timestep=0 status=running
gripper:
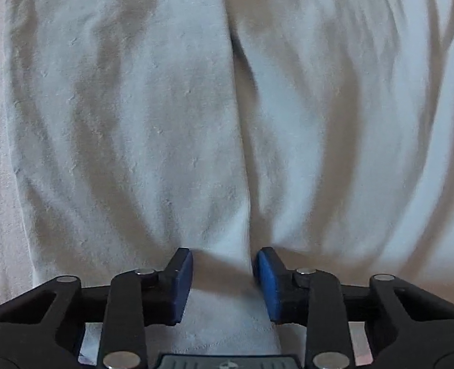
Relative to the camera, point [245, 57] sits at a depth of 17.9 centimetres.
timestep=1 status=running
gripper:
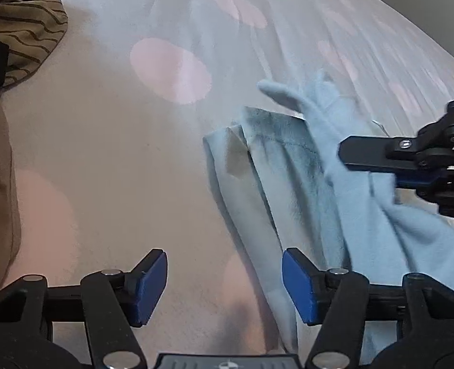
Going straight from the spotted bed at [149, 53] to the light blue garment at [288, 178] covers 15.1 centimetres.
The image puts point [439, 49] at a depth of 105.6 centimetres.
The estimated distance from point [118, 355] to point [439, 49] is 137.6 centimetres.
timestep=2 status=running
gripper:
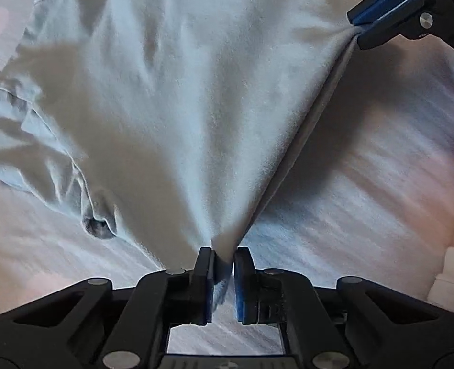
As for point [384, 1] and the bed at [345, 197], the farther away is the bed at [345, 197].
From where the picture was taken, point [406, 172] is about 19.6 centimetres away.
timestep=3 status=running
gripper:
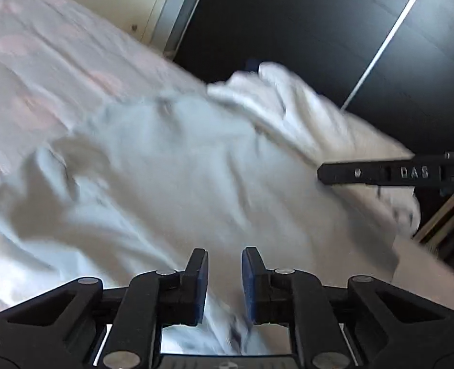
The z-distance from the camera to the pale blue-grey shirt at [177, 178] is 26.4 centimetres.
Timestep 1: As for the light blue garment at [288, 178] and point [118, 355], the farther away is the light blue garment at [288, 178].
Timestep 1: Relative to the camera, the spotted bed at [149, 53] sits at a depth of 27.4 centimetres.
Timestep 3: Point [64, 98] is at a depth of 42.5 centimetres.
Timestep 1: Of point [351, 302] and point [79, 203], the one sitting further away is point [79, 203].
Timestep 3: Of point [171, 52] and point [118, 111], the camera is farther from point [171, 52].
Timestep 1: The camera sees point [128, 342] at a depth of 6.7 centimetres.
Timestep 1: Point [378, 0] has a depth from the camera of 98.3 centimetres.
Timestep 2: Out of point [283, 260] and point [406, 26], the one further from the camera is point [283, 260].
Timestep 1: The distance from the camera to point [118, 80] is 24.4 centimetres.
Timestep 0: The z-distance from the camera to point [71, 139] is 15.2 centimetres.
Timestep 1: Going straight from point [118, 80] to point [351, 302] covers 22.2 centimetres.
